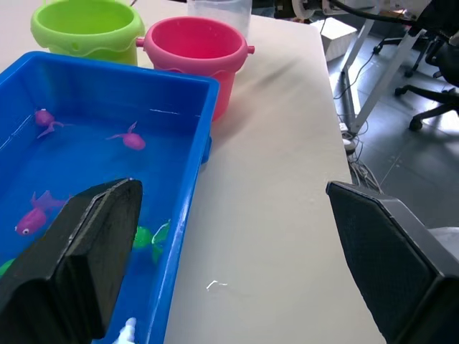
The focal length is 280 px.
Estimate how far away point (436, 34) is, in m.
0.349
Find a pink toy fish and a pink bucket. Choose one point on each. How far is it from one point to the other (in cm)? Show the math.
Pink toy fish: at (34, 220), depth ≈ 22.2 cm
Pink bucket: at (195, 46), depth ≈ 35.9 cm
Gap in the image plane ≈ 22.9 cm
Depth gap = 35.9 - 22.2 = 13.7 cm
Straight-line distance = √(gap in the image plane² + depth gap²) = √(22.9² + 13.7²) = 26.7 cm
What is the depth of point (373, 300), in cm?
7.1
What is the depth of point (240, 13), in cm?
41.5
